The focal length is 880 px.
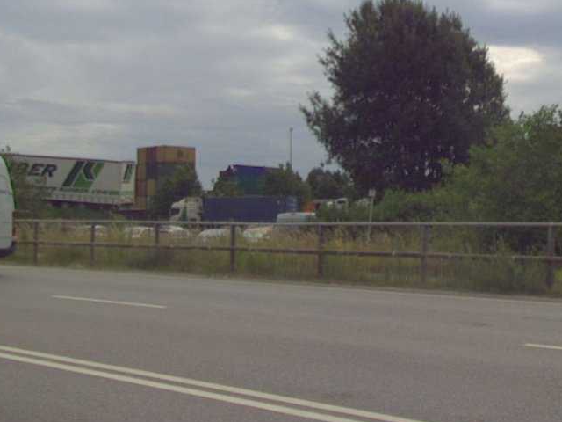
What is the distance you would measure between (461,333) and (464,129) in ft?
107

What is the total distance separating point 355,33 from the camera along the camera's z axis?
152 feet

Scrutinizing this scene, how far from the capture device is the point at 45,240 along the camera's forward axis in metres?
19.1

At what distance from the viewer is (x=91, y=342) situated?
10262mm

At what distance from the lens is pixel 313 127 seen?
47.2 metres

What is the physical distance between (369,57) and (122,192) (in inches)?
1118

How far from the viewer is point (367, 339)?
9756 mm

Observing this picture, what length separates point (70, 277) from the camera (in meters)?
20.3

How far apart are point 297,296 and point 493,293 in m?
3.30

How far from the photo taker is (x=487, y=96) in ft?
142

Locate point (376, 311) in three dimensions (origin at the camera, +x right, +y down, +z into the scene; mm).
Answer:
(1378, 1392, 12467)

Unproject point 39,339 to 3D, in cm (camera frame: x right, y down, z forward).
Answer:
(-278, 146, 1053)

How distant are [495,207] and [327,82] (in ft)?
89.8

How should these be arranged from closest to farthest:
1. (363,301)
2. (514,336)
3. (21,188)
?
(514,336) < (363,301) < (21,188)

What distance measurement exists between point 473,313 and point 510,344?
108 inches

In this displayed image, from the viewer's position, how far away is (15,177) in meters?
18.7

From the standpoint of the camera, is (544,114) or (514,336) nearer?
(514,336)

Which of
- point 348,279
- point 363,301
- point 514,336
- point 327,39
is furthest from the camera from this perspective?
point 327,39

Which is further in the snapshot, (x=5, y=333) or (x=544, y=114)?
(x=544, y=114)

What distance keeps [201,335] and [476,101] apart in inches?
1377

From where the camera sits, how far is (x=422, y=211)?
30160 millimetres

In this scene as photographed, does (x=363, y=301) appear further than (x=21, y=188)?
No

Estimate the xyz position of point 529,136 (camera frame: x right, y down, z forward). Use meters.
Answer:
(5.92, -1.71, 20.39)
